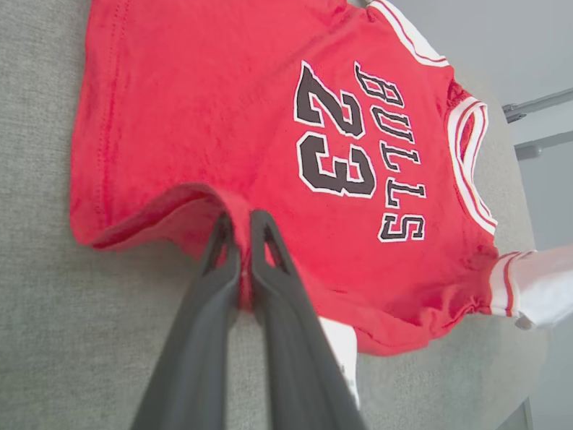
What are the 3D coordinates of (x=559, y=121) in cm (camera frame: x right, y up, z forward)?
(91.2, 31.6, 123.2)

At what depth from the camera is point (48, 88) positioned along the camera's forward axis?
146 mm

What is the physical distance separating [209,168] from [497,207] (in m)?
0.405

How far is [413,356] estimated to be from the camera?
0.992 ft

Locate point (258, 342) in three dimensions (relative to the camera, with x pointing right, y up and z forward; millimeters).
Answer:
(-16, -72, 202)

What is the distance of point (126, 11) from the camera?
0.171 meters

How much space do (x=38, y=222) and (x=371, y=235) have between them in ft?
0.715

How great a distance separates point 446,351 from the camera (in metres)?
0.340

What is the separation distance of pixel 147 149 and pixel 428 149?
0.288 metres

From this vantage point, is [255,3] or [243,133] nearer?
[243,133]

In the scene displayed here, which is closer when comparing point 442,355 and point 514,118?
point 442,355

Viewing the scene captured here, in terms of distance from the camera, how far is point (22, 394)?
129 millimetres

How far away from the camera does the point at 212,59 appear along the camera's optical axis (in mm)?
208

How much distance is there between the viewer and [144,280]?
0.536 feet

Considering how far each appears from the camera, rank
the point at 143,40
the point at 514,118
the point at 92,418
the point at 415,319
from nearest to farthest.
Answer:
the point at 92,418
the point at 143,40
the point at 415,319
the point at 514,118

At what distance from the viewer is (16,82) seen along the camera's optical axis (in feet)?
0.454

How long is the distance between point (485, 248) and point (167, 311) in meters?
0.347

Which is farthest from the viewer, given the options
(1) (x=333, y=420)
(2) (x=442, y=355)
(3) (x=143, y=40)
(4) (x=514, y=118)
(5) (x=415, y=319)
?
(4) (x=514, y=118)

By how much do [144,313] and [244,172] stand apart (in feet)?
0.309

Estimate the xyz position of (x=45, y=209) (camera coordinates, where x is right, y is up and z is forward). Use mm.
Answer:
(-102, 2, 140)

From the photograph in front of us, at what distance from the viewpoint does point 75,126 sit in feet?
0.495

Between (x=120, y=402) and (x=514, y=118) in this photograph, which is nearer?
(x=120, y=402)

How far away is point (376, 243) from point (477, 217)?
0.180 m
